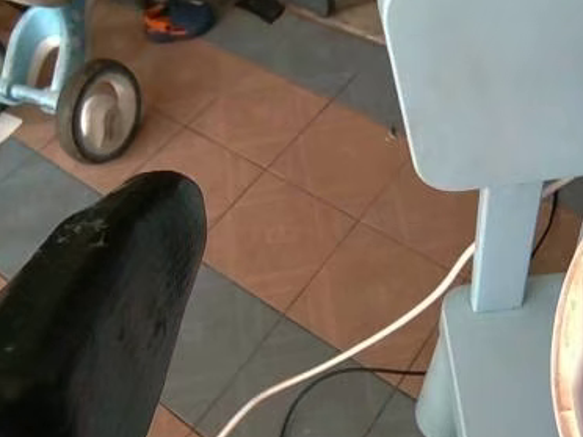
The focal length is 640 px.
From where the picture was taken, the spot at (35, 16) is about one hundred six centimetres away.
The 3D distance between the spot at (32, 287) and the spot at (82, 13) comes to one hundred eleven centimetres.
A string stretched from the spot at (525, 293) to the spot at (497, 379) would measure nine centimetres.
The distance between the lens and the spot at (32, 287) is seven centimetres.
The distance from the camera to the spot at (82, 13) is one hundred seven centimetres.
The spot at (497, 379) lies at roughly fifty-four centimetres from the camera.
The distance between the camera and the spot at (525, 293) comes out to fifty-eight centimetres.
